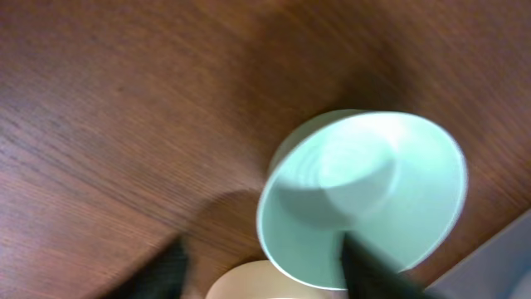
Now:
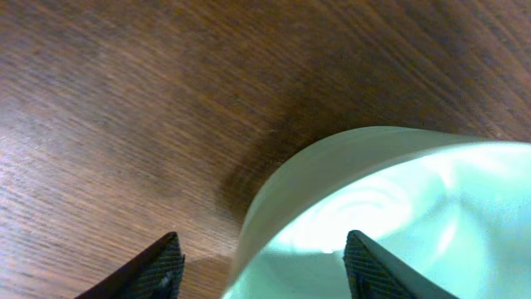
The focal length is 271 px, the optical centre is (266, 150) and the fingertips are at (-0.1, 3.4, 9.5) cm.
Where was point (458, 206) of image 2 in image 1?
[402, 163]
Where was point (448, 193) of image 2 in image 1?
[396, 155]
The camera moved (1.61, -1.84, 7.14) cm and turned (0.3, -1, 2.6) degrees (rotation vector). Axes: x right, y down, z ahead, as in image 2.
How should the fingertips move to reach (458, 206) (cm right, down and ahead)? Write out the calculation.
In image 1: (402, 163)
Lens distortion: small
Corrected for the turn = (402, 163) rotated by (-0.3, 1, -2.6) degrees = (408, 158)
Shift in x = 408 - 458 = -50 px
Pixels from centre = 408 - 266 = 142 px
Depth = (focal length × move right - pixels from centre × move ahead) / shift = (271 × 1.61 - 142 × 7.14) / (-50) = (436.31 - 1013.88) / (-50) = -577.57 / (-50) = 11.6 cm
Right of the camera ≈ 8.4 cm
Down from the camera ≈ 2.4 cm
Offset = (right, down, depth) - fingertips = (8.4, 2.4, 11.6) - (-0.1, 3.4, 9.5) = (8.5, -1.0, 2.1) cm
Is that point where the fingertips would close? no
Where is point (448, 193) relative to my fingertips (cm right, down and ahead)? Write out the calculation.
In image 1: (396, 155)
Lens distortion: small
Corrected for the turn = (396, 155) rotated by (-0.3, 1, -2.6) degrees = (402, 150)
Shift in x = 402 - 448 = -46 px
Pixels from centre = 402 - 266 = 136 px
Depth = (focal length × move right - pixels from centre × move ahead) / shift = (271 × 1.61 - 136 × 7.14) / (-46) = (436.31 - 971.04) / (-46) = -534.73 / (-46) = 11.6 cm
Right of the camera = (x - centre x) × depth / focal length = (448 - 266) × 11.6 / 271 = 7.8 cm
Down from the camera = (y - centre y) × depth / focal length = (193 - 150) × 11.6 / 271 = 1.8 cm
Offset = (right, down, depth) - fingertips = (7.8, 1.8, 11.6) - (-0.1, 3.4, 9.5) = (7.9, -1.6, 2.1) cm
Is that point where the fingertips would close? no
